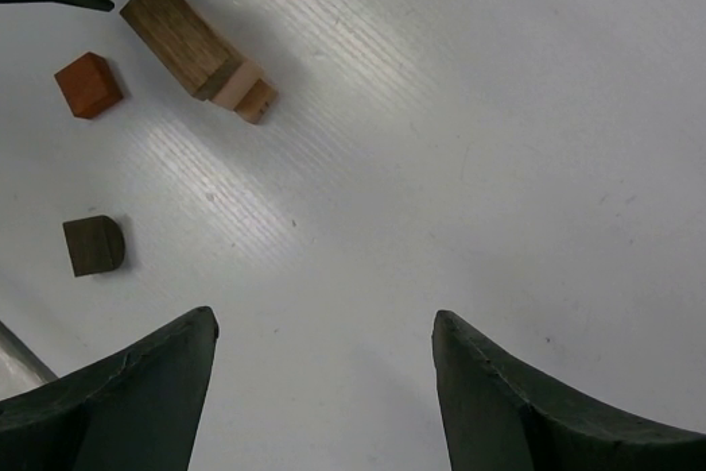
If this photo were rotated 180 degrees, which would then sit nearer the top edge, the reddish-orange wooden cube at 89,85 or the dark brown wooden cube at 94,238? The dark brown wooden cube.
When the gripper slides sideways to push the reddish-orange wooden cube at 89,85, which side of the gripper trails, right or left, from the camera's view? Right.
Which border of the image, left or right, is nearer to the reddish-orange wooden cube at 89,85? Left.
